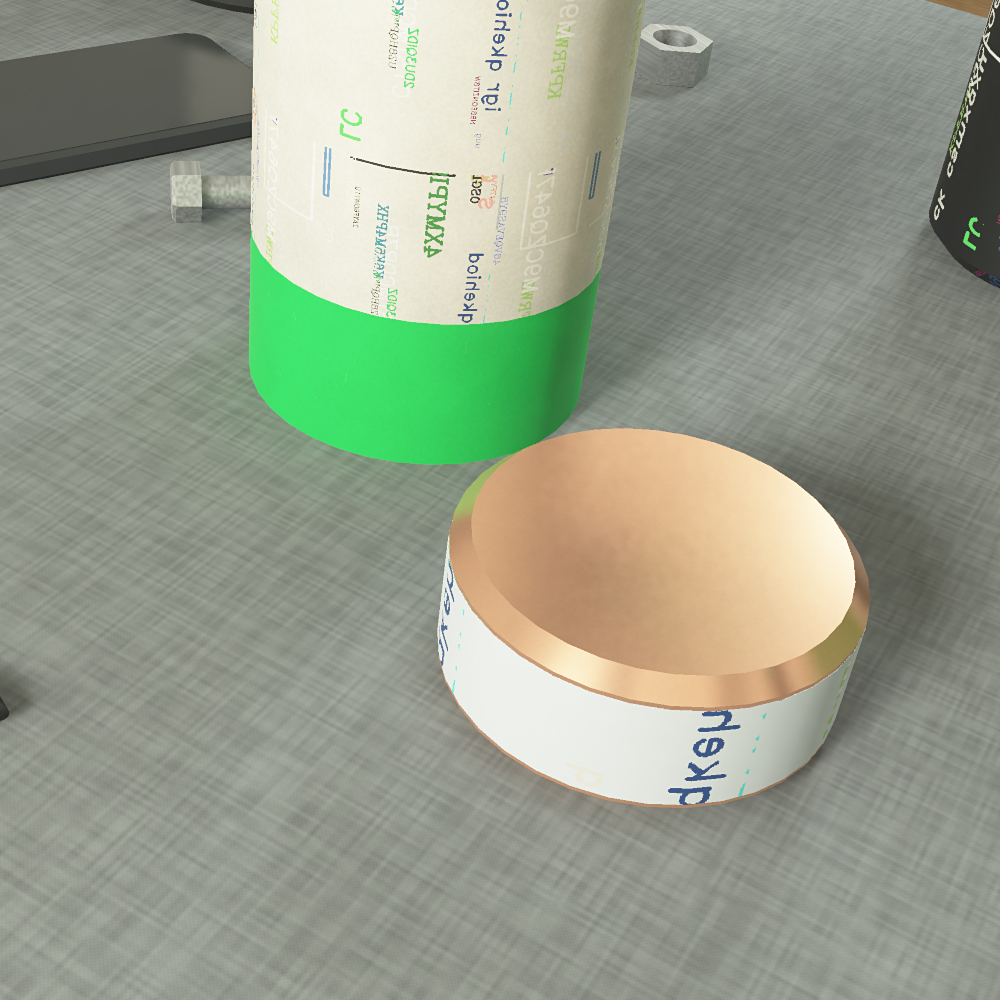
| nearer item, the can seen at (649,616) vs the nut seen at (673,55) | The can. |
| the spot at (406,359)/the spot at (39,250) closer to camera | The spot at (406,359). |
| distance from the nut seen at (673,55) to the can seen at (649,616) | 343 millimeters. |
| dist the spot at (693,750) to the spot at (649,908) | 30 millimeters. |
